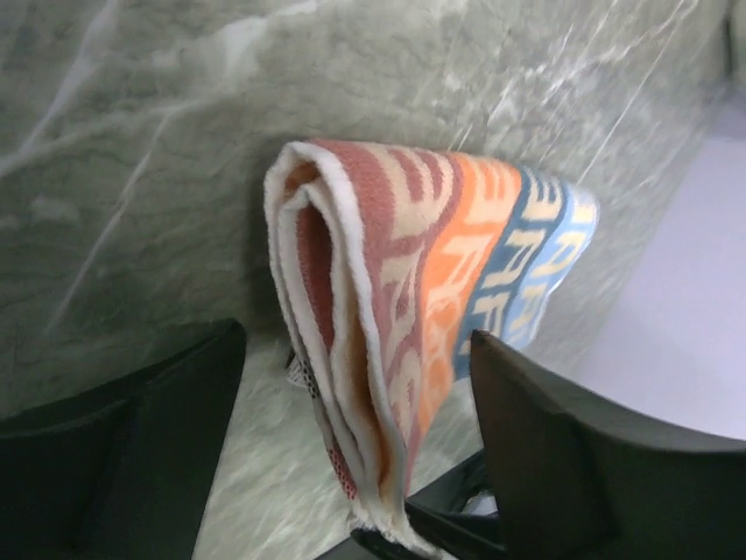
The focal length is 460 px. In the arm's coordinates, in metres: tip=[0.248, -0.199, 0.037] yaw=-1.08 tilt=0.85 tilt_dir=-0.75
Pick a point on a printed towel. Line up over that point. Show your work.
Printed towel: at (396, 315)
Going straight down, the gripper lands at: (353, 337)
Gap right in the picture ~ 0.007 m
Gap up in the picture ~ 0.012 m
Picture right, in the arm's axes = (cos(yaw), sin(yaw)) = (cos(-1.08), sin(-1.08)) = (0.471, -0.882)
Picture up, in the arm's axes = (-sin(yaw), cos(yaw)) = (0.882, 0.471)
Move = gap right * picture right + gap up * picture up = 0.007 * (0.471, -0.882) + 0.012 * (0.882, 0.471) = (0.014, -0.001) m
New position = tip + move = (0.248, -0.199) + (0.014, -0.001) = (0.262, -0.200) m
Distance to move = sqrt(0.014**2 + (-0.001)**2) = 0.014 m
Lined up already (within 0.02 m)? 0.014 < 0.02, so yes
